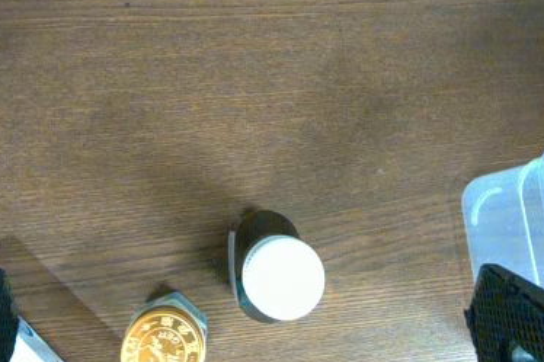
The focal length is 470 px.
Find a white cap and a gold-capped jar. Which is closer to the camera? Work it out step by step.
White cap: pixel (282, 268), depth ≈ 17.7 cm
Gold-capped jar: pixel (163, 352), depth ≈ 22.1 cm
Compare the depths: 17.7 < 22.1
Closer to the camera: white cap
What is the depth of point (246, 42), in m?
0.31
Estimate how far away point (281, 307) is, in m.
0.18
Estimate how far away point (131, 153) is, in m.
0.29
